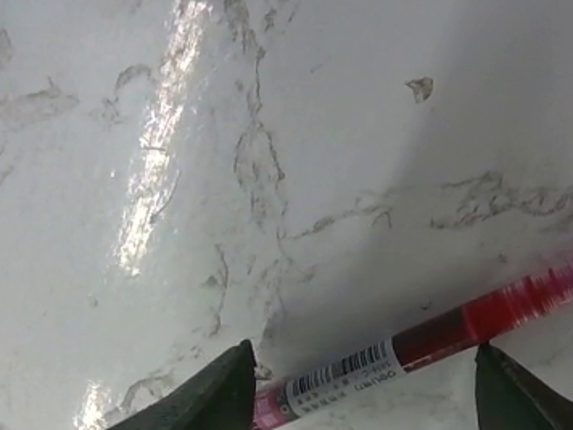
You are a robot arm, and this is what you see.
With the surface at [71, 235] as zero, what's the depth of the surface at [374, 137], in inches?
about -1.0 inches
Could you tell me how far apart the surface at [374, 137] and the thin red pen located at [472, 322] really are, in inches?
about 1.9 inches
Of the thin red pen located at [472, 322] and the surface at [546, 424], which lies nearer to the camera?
the surface at [546, 424]
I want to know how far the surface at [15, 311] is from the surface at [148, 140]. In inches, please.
about 2.4 inches
